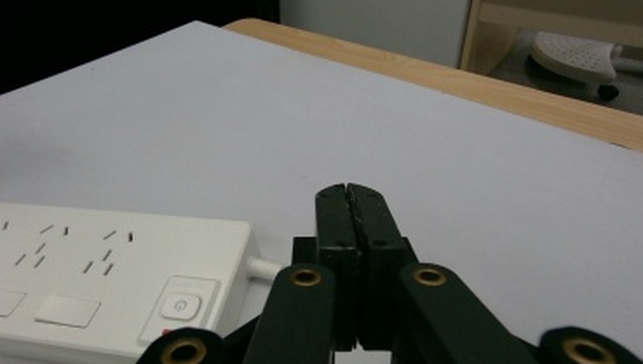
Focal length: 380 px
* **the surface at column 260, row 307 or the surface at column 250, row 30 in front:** the surface at column 260, row 307
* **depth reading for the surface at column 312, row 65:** 44 centimeters
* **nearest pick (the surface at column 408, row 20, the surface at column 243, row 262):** the surface at column 243, row 262
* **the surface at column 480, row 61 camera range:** 146 centimeters
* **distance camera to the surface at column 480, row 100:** 39 centimeters
